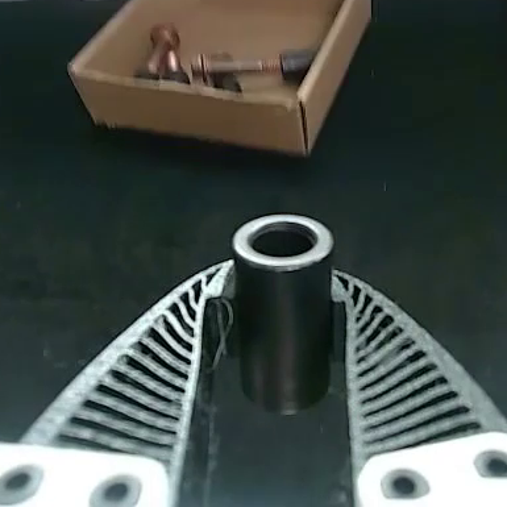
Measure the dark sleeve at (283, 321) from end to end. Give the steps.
True span ≈ 4.2 cm
Opposite edges: (283, 213), (283, 414)
Span in pixels = 414 - 213 = 201 px
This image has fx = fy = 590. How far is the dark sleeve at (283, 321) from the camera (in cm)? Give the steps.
Distance from the camera = focal length · true span / span in pixels = 590 · 4.2 / 201 = 12.3 cm
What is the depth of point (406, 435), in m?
0.08
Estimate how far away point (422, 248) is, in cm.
29.6
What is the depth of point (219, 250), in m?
0.31
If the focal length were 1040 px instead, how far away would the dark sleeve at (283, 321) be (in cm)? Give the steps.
Distance from the camera = focal length · true span / span in pixels = 1040 · 4.2 / 201 = 21.7 cm
